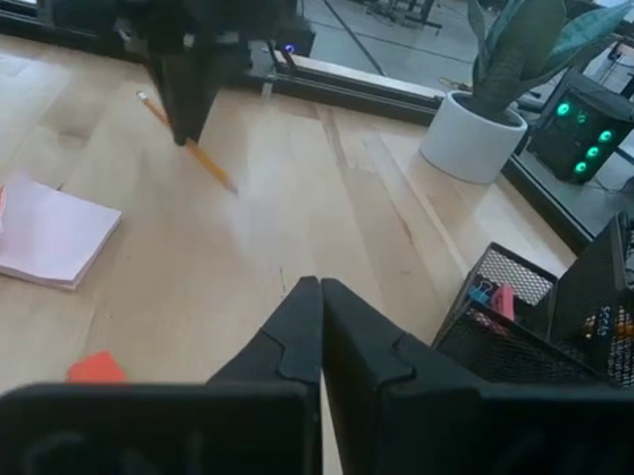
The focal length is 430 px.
(1) At what distance from the camera does pixel (547, 161) appear, in inches? Leave out the unit.
Solution: 127
(2) At what distance from the camera does pixel (626, 110) appear, in inches? Leave out the unit.
Solution: 115
(3) At what distance from the camera does pixel (161, 190) appear, in inches? Leave out the unit.
Solution: 13
